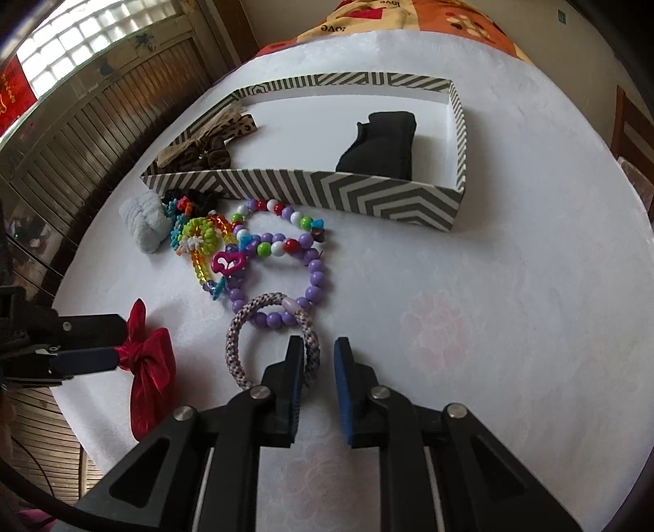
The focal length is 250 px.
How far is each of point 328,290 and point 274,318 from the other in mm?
36

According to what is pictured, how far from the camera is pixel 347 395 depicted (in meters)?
0.080

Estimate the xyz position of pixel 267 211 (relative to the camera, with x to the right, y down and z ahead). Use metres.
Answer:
(-0.038, -0.053, 0.189)

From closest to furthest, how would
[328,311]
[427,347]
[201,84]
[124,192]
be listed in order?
[427,347]
[328,311]
[124,192]
[201,84]

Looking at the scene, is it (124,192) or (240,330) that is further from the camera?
(124,192)

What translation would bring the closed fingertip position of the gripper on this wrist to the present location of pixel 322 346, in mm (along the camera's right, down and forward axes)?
(2, 0, 4)

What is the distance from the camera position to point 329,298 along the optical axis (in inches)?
5.71

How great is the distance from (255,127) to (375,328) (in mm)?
282

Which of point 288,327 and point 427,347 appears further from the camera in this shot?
point 288,327

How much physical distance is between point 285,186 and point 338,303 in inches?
3.49

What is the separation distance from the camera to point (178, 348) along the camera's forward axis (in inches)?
6.03

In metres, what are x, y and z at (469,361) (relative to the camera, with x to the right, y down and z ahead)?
(0.081, 0.044, 0.110)

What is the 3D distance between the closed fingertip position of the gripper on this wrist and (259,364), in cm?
3.6

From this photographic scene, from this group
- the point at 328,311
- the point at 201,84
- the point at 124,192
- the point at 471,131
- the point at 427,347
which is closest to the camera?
the point at 427,347

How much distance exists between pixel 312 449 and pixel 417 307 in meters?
0.096

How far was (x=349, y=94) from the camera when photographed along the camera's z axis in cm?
27.2

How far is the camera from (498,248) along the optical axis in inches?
5.24

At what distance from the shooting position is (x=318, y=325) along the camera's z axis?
13.9 centimetres

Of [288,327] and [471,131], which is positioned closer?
[288,327]

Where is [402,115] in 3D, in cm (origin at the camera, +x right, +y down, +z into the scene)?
(7.3, -13.9, 16.9)

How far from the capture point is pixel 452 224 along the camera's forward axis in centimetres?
13.6

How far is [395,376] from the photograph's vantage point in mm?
117

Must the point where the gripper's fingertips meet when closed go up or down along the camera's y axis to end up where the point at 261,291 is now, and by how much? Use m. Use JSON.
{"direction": "up", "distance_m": 0.029}

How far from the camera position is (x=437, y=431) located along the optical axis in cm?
6.1

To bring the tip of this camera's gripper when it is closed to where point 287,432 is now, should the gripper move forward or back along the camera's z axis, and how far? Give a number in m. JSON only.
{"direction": "back", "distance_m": 0.067}

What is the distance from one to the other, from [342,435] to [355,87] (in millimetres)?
369

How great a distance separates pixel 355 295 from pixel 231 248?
3.51 inches
